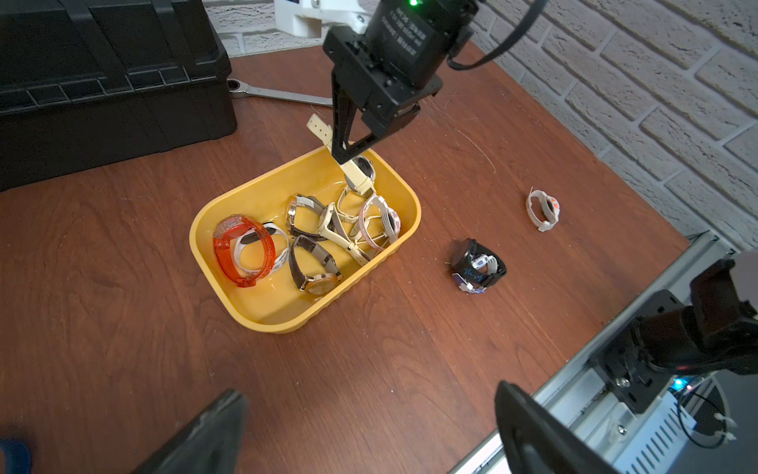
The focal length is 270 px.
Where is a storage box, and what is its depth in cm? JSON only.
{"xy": [272, 307], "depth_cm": 30.9}
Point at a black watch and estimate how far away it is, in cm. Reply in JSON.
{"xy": [475, 280], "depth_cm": 34.5}
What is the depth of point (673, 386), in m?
0.340
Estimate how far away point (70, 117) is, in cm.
29.6
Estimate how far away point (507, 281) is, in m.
0.378
